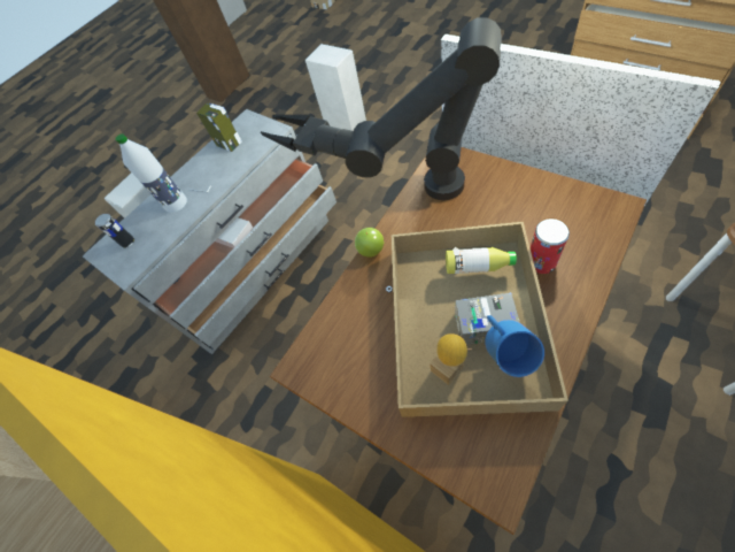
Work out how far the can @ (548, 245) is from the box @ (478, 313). roughly 20.0 cm
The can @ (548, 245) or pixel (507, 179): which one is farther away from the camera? pixel (507, 179)
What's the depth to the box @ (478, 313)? roughly 84.7 cm
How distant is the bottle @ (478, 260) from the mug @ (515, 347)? roughly 19.8 cm
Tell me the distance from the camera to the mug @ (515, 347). roughly 82.2 cm
